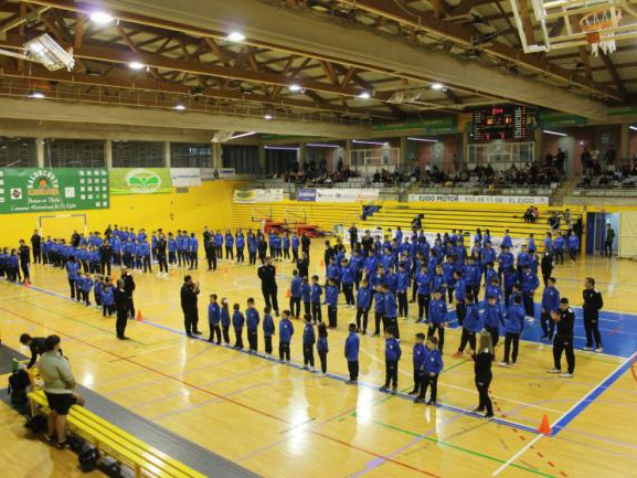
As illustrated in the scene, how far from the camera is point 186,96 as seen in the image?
2628 cm

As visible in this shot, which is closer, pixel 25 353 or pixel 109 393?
pixel 109 393

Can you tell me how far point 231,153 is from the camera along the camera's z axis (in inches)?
1688

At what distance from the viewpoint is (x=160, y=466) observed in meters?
6.12

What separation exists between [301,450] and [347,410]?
1529 millimetres

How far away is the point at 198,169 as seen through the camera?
129 feet

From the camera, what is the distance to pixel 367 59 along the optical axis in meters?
14.1

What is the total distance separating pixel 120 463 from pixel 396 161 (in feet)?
117

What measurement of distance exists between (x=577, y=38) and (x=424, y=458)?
6224mm

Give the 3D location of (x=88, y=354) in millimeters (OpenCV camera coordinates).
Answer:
(-4970, 2508, 11931)

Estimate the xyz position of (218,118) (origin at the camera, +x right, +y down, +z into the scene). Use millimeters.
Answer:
(-5159, -6177, 28422)

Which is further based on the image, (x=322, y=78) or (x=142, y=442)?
(x=322, y=78)

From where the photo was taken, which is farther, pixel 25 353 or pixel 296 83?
pixel 296 83

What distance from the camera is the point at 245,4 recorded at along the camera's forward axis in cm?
1115

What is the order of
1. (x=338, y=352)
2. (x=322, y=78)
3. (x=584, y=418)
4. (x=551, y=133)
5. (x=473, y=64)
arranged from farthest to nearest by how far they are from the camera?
(x=551, y=133) → (x=322, y=78) → (x=473, y=64) → (x=338, y=352) → (x=584, y=418)

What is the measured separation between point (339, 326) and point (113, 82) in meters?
13.2

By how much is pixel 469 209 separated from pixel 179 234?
52.0ft

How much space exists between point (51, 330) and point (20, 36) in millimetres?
8057

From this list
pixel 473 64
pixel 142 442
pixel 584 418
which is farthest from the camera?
pixel 473 64

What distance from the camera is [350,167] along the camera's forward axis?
42.1 metres

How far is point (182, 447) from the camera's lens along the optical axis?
24.5ft

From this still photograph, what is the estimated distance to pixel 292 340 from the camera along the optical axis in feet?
42.4

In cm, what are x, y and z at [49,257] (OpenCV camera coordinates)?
(-1229, 86, 2511)
